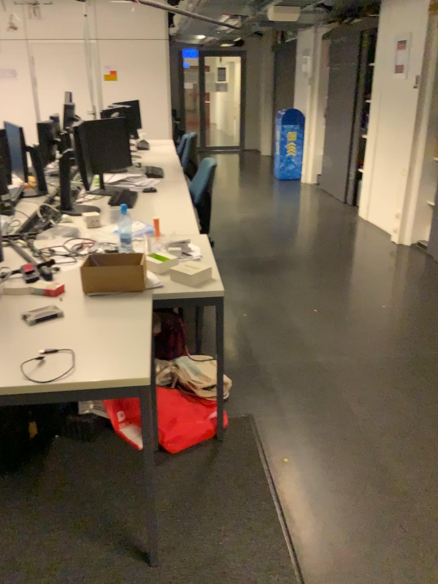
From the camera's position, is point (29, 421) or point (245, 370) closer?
point (29, 421)

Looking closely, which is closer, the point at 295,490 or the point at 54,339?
the point at 54,339

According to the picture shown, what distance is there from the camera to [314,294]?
12.4 feet

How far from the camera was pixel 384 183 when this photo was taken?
495 cm

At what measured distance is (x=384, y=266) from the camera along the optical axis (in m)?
4.32

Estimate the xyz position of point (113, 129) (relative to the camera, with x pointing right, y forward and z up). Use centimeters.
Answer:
(-79, 379, 123)

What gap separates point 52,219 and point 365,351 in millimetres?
2031

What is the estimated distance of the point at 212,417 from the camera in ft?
7.41

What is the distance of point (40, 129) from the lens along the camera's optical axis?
161 inches

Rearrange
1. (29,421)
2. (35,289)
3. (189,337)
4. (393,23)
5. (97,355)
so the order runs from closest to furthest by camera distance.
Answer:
(97,355), (35,289), (29,421), (189,337), (393,23)

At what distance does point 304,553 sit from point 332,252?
3.30m

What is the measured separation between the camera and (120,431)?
7.28ft

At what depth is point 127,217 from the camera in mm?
2886

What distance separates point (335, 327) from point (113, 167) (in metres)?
2.00

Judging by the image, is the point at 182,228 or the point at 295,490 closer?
the point at 295,490

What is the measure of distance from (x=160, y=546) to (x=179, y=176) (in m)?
3.13

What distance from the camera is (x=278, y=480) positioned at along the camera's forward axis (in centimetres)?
202

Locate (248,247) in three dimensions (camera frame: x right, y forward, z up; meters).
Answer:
(0.28, 4.78, 0.42)

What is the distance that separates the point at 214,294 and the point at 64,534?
3.32 ft

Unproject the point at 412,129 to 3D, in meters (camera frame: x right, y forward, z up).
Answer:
(1.73, 4.47, 1.44)

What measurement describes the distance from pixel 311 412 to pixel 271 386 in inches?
11.1

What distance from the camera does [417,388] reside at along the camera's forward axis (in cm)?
262

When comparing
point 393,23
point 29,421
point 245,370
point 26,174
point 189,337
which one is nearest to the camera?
point 29,421
